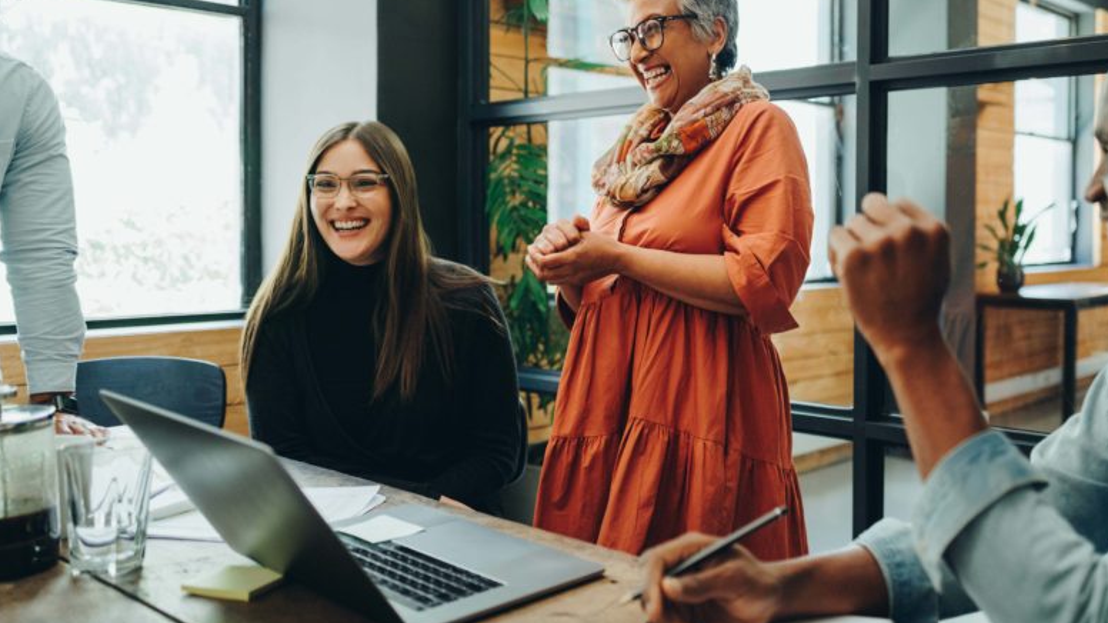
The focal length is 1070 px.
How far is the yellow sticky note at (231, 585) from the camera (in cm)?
116.4
